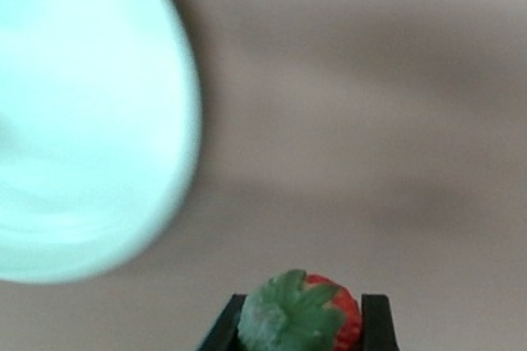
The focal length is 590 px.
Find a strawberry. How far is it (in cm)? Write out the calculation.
Pixel: (298, 330)
Opposite edges: (242, 344), (360, 344)
Span in pixels = 360 - 242 = 118 px
Physical span: about 2.8 cm
Distance = focal length * physical span / span in pixels = 590 * 2.8 / 118 = 14.0 cm
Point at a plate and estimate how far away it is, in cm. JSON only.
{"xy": [72, 67], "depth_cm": 27.0}
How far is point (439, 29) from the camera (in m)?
0.245
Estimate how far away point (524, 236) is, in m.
0.267
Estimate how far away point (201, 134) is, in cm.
27.5
